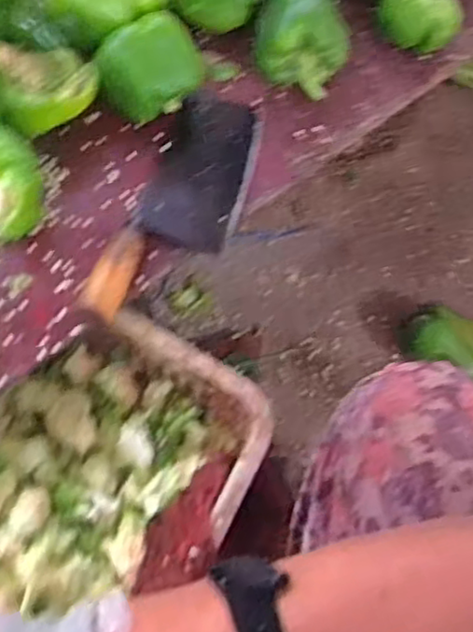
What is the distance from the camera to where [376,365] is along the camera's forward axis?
0.922 metres

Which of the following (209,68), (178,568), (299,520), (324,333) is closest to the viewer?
(178,568)

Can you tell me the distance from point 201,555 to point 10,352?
215 millimetres

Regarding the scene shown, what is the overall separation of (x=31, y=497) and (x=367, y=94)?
0.514m

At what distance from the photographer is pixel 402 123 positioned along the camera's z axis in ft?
3.456

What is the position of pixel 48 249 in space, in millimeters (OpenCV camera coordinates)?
(-169, -59, 592)

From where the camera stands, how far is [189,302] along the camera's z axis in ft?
3.032

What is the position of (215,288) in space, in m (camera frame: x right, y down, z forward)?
(-0.030, -0.039, 0.933)

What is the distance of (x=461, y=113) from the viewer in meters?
1.090

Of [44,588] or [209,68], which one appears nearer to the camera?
[44,588]

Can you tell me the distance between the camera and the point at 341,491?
0.435 m

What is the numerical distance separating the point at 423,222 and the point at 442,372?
628mm

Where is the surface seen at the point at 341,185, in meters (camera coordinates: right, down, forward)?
(0.157, -0.197, 1.012)

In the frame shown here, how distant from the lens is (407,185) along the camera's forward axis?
1.033 m

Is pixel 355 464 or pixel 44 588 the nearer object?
pixel 355 464

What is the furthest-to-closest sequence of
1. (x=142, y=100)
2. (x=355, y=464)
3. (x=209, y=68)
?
1. (x=209, y=68)
2. (x=142, y=100)
3. (x=355, y=464)

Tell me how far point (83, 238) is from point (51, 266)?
38 mm

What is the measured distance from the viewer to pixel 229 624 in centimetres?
32.3

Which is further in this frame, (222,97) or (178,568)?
(222,97)

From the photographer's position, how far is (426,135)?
1072 mm

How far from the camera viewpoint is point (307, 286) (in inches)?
38.07

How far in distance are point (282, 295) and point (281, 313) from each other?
0.025m
